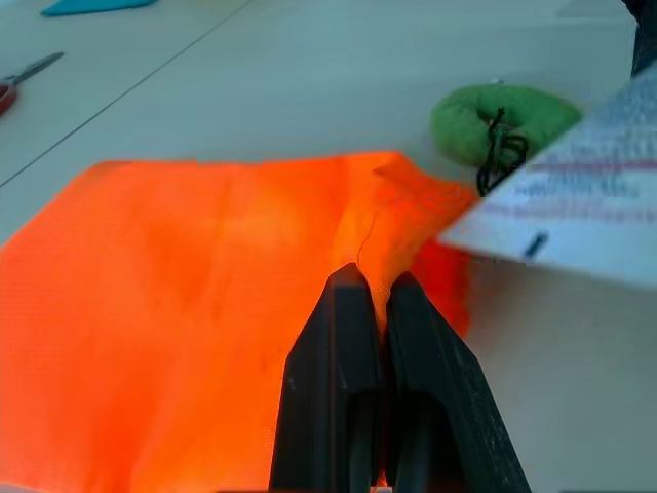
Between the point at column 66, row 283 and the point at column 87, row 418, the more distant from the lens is the point at column 66, row 283.
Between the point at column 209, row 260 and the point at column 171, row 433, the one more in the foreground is the point at column 171, row 433.
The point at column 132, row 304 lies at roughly 14.3 centimetres from the camera.
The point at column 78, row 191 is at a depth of 17.5 centimetres.
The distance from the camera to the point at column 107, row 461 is 11.5 centimetres.
